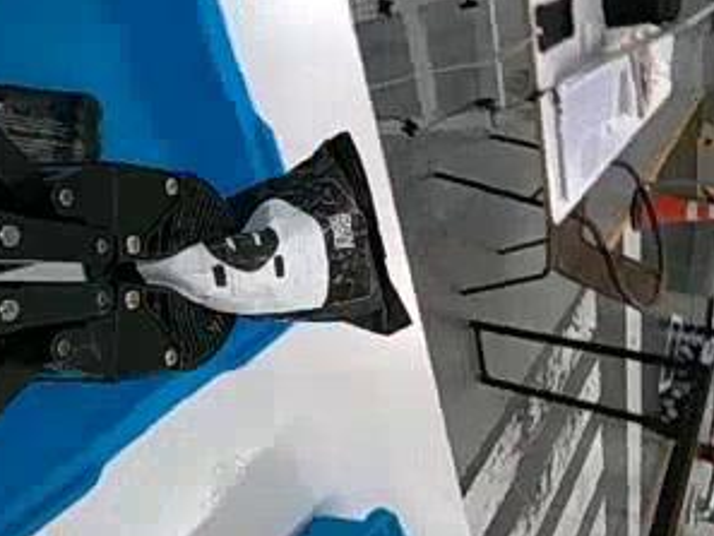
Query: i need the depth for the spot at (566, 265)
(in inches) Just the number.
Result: 75.8
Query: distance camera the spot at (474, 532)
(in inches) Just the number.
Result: 100.5
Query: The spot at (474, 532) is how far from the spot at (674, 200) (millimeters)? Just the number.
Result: 3321
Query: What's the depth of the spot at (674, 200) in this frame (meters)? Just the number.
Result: 4.239
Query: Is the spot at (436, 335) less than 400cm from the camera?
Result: Yes.
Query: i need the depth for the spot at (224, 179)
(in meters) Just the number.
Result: 0.323
